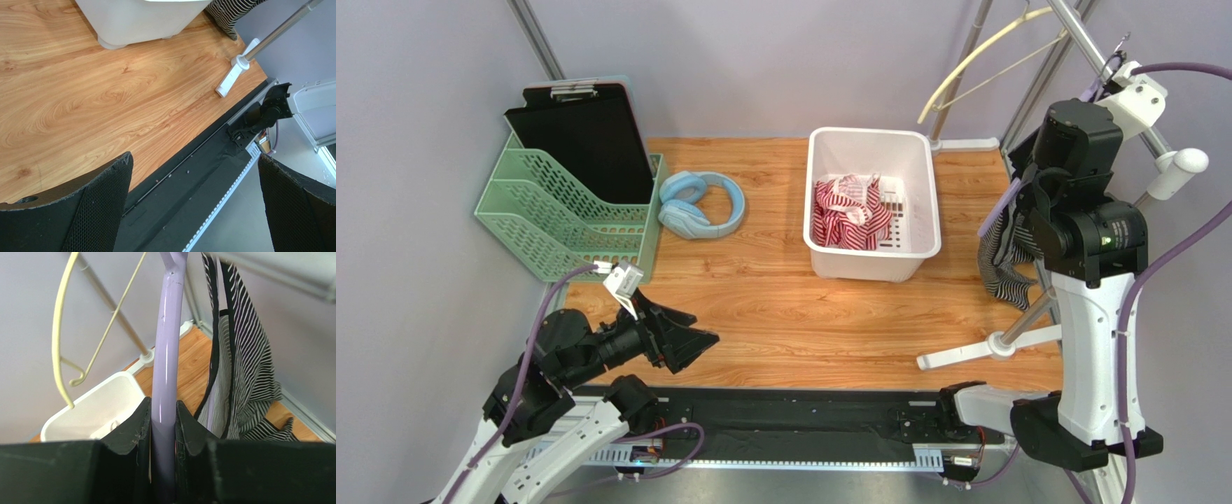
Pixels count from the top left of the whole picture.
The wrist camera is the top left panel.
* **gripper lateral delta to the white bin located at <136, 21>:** Left by 0.108 m.
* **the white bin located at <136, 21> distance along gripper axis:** 0.323 m.
